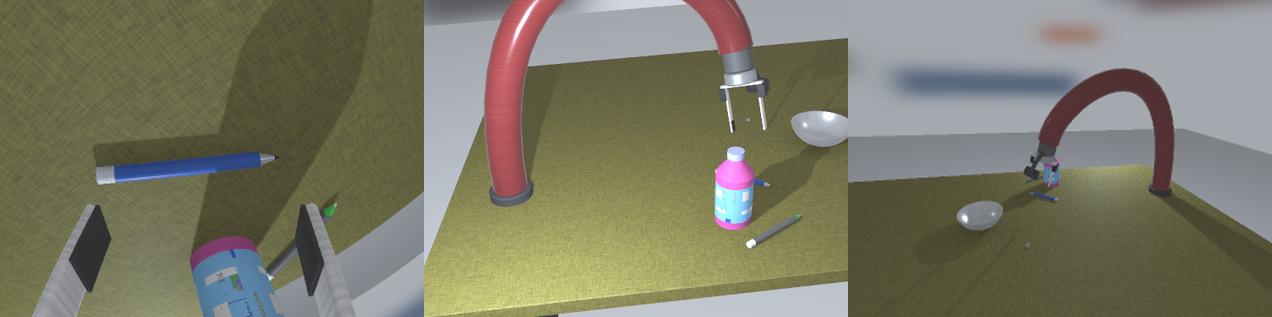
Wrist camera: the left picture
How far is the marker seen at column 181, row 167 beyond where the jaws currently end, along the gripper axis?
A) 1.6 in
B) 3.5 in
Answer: B) 3.5 in
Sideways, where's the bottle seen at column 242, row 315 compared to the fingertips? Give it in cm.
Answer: 2.0 cm to the right
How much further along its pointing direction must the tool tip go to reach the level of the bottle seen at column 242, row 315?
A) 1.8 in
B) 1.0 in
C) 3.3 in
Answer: A) 1.8 in
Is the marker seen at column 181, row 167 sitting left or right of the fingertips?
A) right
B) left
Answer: B) left
